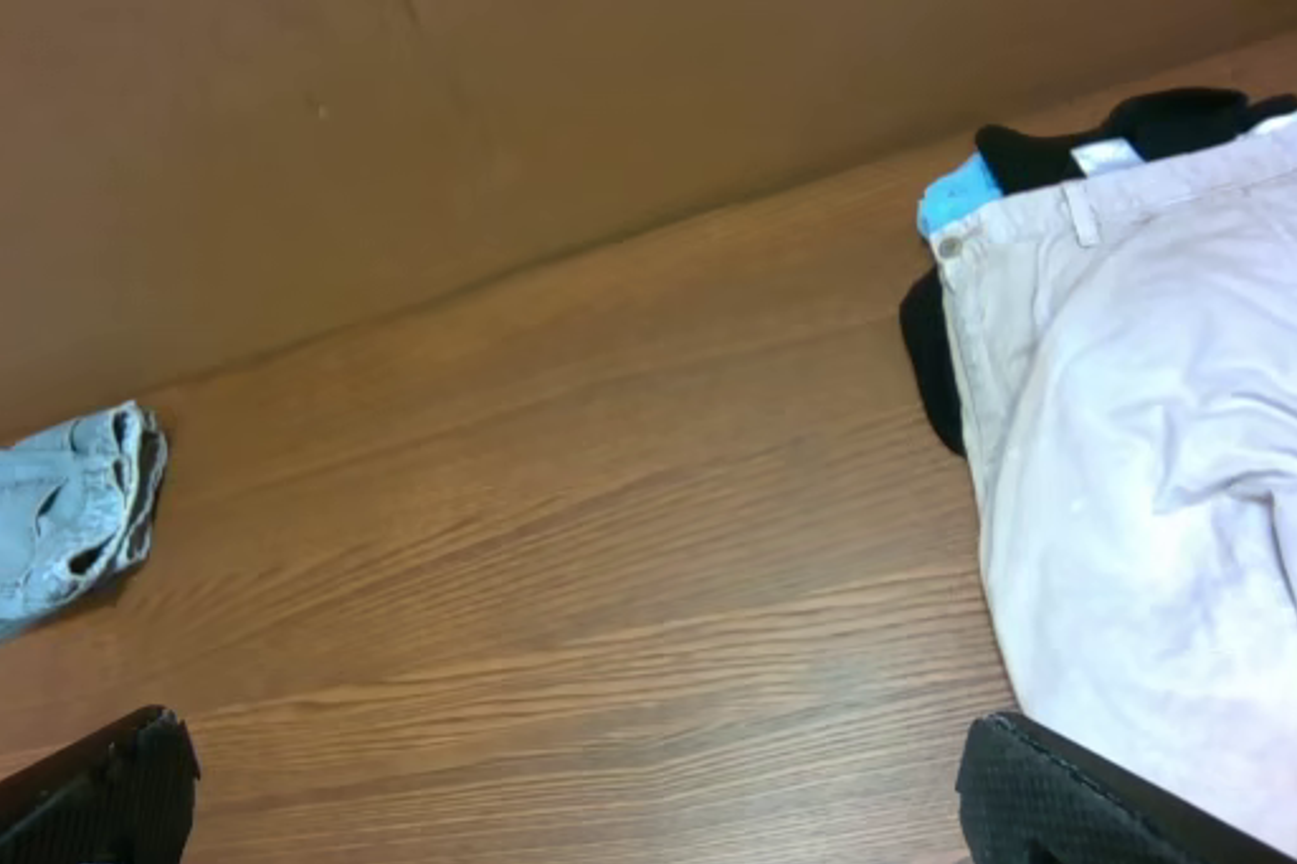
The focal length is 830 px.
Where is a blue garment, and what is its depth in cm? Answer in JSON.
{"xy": [963, 191], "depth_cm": 62.9}
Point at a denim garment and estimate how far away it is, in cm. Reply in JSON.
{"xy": [39, 528], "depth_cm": 78.3}
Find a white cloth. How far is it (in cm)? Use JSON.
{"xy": [1171, 287], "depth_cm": 50.9}
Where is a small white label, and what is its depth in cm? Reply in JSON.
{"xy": [1103, 155], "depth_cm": 59.6}
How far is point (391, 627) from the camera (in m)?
0.641
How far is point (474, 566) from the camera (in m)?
0.644
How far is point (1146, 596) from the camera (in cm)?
45.1
